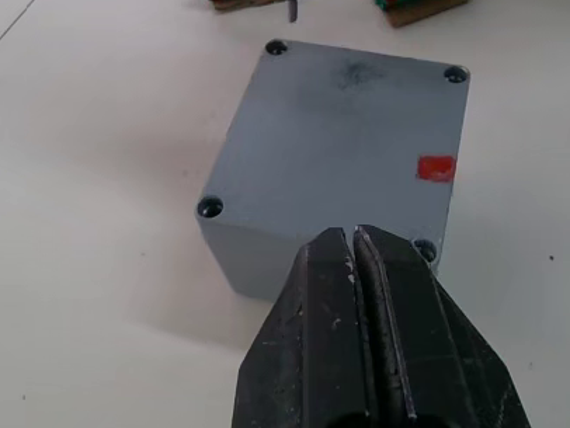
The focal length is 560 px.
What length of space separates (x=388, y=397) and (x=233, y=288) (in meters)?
0.14

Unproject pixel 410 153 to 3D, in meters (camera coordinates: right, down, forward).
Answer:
(0.037, -0.018, 0.161)

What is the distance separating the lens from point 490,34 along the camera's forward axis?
259 millimetres

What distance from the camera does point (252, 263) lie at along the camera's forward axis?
17.6cm

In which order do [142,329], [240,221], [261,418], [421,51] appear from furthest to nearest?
[421,51] → [142,329] → [240,221] → [261,418]

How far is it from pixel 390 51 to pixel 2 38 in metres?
0.20

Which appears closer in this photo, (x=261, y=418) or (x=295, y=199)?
(x=261, y=418)

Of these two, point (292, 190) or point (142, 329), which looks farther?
point (142, 329)

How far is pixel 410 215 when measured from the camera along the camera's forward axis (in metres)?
0.15

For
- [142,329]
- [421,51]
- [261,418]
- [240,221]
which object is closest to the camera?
[261,418]

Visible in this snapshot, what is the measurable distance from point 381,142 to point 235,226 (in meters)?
0.05

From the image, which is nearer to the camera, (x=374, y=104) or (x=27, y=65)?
(x=374, y=104)

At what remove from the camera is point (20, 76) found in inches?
10.85

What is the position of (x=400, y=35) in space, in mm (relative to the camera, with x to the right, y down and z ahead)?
(56, -87, 265)

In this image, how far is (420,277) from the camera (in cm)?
7.4

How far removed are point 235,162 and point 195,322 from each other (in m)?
0.07

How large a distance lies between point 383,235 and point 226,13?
23.2 cm

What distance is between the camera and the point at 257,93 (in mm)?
179

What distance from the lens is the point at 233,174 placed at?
16.5 centimetres

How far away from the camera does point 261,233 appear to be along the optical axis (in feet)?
0.51

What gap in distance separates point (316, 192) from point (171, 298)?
7.8 centimetres

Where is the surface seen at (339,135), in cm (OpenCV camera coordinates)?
(1.7, -2.4, 16.7)

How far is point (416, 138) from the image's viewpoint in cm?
16.4
